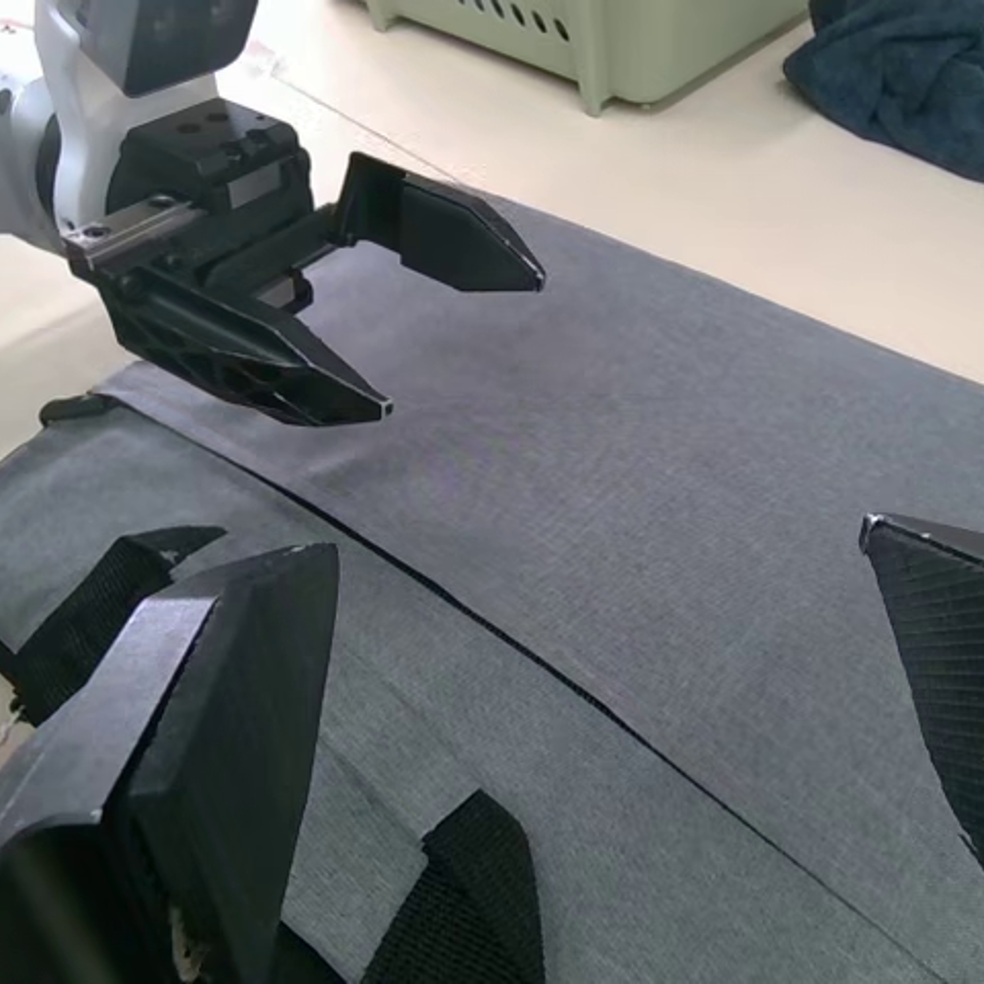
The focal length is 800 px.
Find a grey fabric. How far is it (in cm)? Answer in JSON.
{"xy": [663, 890], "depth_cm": 18.4}
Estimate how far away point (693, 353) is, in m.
0.312
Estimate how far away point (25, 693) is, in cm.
23.9
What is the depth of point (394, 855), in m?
0.194
